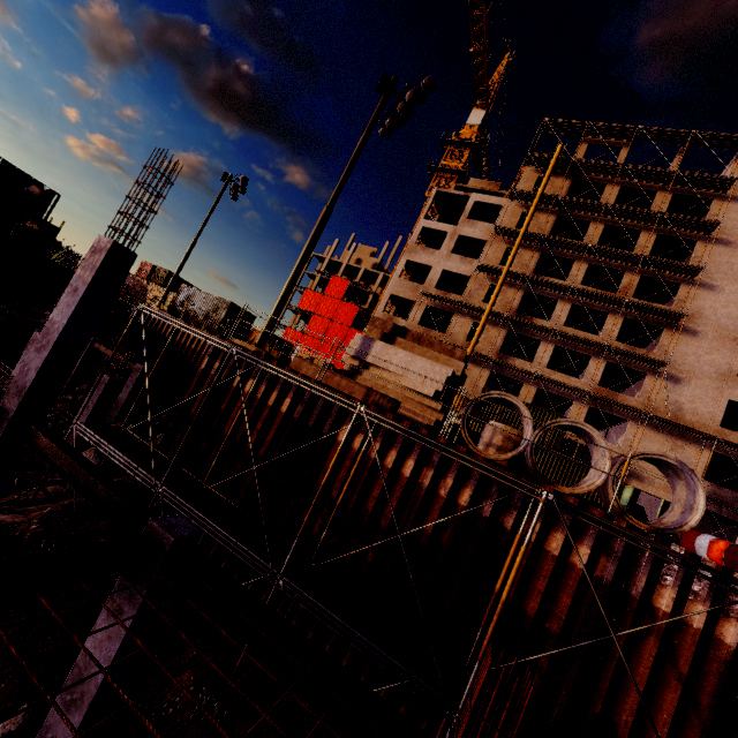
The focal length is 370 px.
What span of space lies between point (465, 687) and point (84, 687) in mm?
6316

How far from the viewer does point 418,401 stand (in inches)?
518

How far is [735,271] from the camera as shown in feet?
94.0

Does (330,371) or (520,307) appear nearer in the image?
(330,371)

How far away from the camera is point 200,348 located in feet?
75.0

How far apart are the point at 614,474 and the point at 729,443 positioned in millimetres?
25029

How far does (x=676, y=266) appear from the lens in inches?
1142

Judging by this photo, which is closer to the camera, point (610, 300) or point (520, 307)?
point (610, 300)

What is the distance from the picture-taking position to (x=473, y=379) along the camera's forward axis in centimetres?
3278

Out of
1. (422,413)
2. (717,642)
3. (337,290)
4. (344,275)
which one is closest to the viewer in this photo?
(717,642)

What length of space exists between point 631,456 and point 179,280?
50562 millimetres

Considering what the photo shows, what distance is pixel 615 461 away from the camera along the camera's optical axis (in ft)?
28.1

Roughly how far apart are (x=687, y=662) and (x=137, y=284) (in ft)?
172

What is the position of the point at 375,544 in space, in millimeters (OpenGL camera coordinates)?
(152, -4211, -8836)

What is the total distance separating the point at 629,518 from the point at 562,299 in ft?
92.9

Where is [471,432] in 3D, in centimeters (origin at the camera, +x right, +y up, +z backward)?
(403, -253, -1457)

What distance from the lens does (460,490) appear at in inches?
345

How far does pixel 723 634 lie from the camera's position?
6.68m

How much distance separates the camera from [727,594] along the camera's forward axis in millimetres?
6863

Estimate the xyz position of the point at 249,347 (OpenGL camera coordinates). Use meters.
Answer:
(-3.92, 0.70, -12.13)

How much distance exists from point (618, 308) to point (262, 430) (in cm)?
3146

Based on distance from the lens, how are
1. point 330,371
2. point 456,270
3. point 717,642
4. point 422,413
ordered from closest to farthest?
point 717,642
point 330,371
point 422,413
point 456,270

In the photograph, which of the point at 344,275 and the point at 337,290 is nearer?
the point at 337,290
